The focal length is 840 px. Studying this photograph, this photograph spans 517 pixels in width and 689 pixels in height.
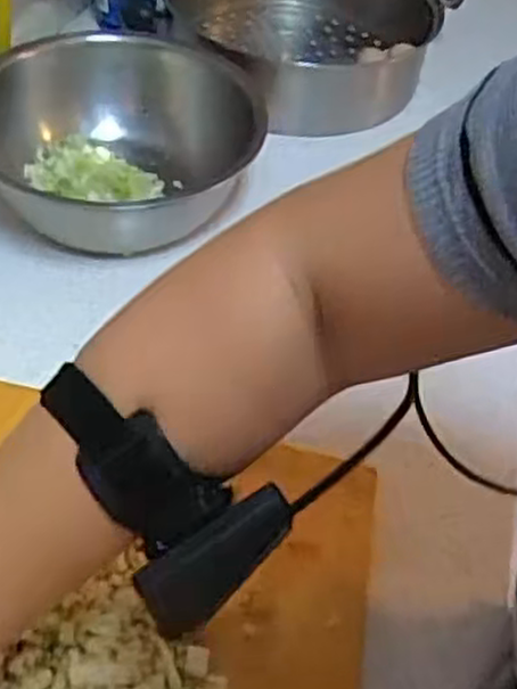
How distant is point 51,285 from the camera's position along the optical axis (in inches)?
28.43

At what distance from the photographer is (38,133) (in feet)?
2.697

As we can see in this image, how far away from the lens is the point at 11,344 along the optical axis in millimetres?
669

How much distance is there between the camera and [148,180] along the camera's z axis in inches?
31.79

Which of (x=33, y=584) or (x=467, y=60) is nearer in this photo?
(x=33, y=584)

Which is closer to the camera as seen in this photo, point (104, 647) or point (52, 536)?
point (52, 536)

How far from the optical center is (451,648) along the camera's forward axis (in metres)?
0.557

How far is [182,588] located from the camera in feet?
1.146

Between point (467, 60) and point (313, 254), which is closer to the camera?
point (313, 254)

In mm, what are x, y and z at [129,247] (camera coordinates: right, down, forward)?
(-114, -86, 735)

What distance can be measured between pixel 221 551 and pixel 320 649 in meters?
0.199

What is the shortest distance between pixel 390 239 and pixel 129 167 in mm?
540

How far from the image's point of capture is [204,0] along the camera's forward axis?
1.022 metres

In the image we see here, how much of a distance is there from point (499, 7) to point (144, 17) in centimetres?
93.7

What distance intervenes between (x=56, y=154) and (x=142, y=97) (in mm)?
107

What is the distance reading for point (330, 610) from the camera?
53.5 cm

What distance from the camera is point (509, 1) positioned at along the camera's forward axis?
1.564m

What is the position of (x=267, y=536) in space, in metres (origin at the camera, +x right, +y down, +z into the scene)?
(0.003, 0.079, 0.358)

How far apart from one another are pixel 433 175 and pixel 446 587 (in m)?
0.389

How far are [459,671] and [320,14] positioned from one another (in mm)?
817

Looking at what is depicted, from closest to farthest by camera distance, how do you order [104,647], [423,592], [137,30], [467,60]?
1. [104,647]
2. [423,592]
3. [137,30]
4. [467,60]

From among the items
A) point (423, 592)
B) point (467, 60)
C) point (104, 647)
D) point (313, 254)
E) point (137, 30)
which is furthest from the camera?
point (467, 60)

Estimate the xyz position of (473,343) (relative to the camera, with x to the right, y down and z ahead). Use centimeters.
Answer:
(8.1, -0.1, 32.1)
